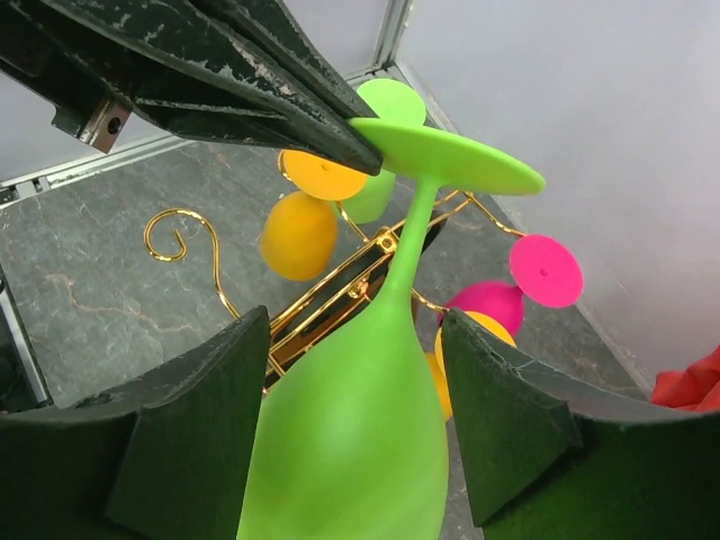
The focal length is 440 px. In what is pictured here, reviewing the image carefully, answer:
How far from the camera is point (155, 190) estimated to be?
648mm

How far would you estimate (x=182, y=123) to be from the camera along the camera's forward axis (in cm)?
15.1

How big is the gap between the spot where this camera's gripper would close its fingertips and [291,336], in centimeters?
18.3

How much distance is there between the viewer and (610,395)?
80 mm

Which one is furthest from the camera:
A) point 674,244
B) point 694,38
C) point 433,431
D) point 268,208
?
point 268,208

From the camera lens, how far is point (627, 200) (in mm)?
569

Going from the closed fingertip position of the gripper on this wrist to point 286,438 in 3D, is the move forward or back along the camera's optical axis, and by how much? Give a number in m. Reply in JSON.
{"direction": "back", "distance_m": 0.018}

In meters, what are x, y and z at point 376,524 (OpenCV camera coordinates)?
(0.005, 0.073, 0.126)

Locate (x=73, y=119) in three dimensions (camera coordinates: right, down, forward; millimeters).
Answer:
(-94, -50, 143)

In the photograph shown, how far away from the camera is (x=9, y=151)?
0.62 meters

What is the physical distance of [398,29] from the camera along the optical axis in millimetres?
816

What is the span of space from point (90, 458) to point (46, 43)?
109mm

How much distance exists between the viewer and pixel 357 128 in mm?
134

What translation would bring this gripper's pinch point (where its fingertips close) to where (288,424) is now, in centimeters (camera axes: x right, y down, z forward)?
(-2.0, 3.0, -1.6)

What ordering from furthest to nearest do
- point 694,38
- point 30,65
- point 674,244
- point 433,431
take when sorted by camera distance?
point 674,244 > point 694,38 > point 433,431 > point 30,65

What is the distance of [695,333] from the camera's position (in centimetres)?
56.2

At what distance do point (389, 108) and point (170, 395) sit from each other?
1.374 feet

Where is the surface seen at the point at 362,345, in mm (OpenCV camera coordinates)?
(1, 25, 146)

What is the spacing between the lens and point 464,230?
724 mm

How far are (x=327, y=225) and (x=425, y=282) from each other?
0.855 ft

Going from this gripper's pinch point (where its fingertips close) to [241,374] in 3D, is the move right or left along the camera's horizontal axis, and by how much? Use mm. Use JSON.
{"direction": "left", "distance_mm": 29}

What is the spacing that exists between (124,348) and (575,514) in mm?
587

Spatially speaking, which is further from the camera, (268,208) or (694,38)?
(268,208)

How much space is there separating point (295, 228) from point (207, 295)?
0.22 meters

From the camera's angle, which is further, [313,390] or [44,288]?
[44,288]

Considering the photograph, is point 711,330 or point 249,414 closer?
point 249,414

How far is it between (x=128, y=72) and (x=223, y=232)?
530mm
